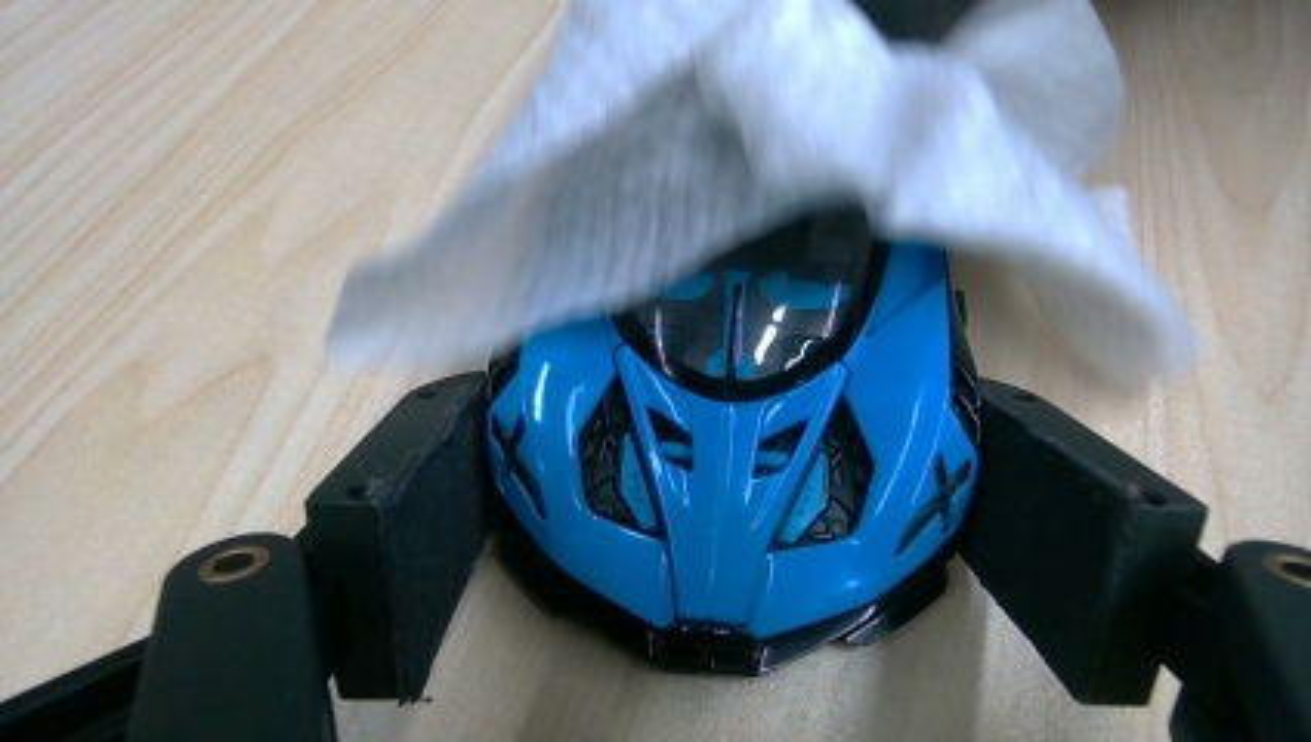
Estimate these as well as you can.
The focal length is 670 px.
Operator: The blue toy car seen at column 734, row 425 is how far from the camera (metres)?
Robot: 0.081 m.
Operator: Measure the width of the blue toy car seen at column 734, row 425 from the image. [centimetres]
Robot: 6.0 cm.
